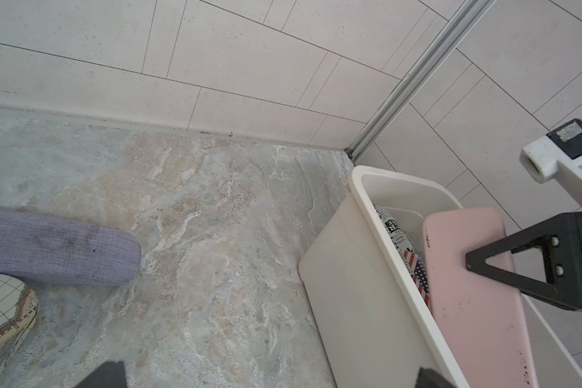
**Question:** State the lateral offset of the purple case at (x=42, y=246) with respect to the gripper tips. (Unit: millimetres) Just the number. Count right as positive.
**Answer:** -219

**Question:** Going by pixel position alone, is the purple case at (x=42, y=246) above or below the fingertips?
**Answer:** above

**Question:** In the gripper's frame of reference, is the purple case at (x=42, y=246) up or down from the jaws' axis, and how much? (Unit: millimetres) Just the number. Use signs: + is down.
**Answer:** 87

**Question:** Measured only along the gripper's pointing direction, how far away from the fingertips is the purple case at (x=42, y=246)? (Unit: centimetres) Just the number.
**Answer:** 18.1

